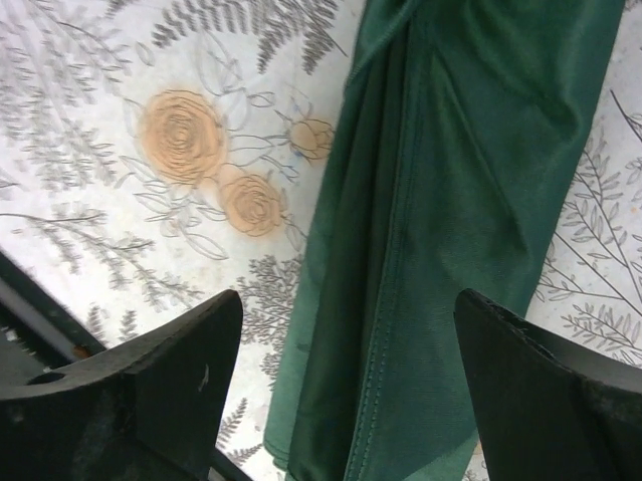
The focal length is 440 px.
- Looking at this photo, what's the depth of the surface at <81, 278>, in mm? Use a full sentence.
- The z-distance from the camera to the surface at <81, 278> is 223 mm.
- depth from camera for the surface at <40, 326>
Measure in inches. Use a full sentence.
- The estimated depth of the surface at <40, 326> from the camera is 9.4 in.
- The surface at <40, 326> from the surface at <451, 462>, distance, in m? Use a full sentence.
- The real-world distance between the surface at <40, 326> and the surface at <451, 462> is approximately 0.219 m.
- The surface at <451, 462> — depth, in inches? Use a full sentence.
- From the lens, the surface at <451, 462> is about 7.3 in away.
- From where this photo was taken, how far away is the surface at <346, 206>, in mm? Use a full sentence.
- The camera is separated from the surface at <346, 206> by 173 mm.
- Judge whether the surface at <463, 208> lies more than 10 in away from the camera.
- no
